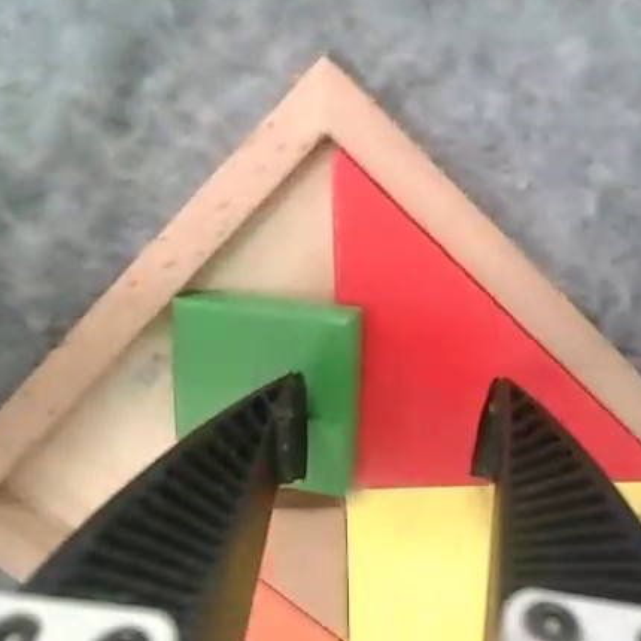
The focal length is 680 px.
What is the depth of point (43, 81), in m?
0.13
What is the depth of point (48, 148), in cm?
13.0
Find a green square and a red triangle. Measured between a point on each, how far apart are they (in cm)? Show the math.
Green square: pixel (237, 343), depth ≈ 13.0 cm
Red triangle: pixel (437, 337), depth ≈ 13.3 cm
Difference in the image plane ≈ 3.9 cm
Depth difference = 13.3 - 13.0 = 0.3 cm
Total distance = √(difference in the image plane² + depth difference²) = √(3.9² + 0.3²) = 3.9 cm
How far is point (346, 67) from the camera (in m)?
0.13
